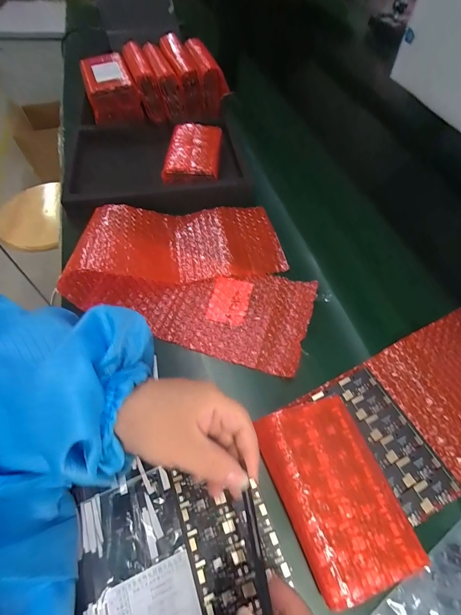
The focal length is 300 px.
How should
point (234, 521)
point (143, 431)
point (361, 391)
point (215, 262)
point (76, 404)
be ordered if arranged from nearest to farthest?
point (76, 404) < point (143, 431) < point (234, 521) < point (361, 391) < point (215, 262)

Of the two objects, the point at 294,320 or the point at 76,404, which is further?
the point at 294,320

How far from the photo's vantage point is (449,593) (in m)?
0.245

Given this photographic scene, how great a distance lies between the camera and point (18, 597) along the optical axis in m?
0.184

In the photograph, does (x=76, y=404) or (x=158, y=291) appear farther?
(x=158, y=291)

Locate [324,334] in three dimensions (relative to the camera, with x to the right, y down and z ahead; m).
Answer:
(0.124, 0.035, 0.398)

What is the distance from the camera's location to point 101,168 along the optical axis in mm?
726

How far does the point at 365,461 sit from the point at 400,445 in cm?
4.6

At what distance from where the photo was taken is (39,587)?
198 mm

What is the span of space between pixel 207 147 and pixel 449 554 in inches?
23.35

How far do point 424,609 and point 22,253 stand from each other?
1099mm

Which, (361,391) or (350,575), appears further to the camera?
(361,391)

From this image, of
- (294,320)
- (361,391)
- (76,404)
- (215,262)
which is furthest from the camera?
(215,262)

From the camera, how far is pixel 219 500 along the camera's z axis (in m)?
0.278

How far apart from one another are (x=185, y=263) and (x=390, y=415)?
12.17 inches

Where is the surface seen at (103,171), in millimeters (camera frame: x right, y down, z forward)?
(-309, -330, 737)

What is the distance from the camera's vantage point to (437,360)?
13.75 inches

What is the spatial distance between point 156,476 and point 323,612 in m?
0.175

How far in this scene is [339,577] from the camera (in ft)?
0.754

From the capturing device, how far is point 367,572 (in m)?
0.236

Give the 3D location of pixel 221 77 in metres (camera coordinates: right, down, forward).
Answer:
(-0.016, -0.426, 0.561)

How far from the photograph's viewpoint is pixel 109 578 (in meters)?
0.244

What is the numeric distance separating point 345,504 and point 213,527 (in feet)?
0.384
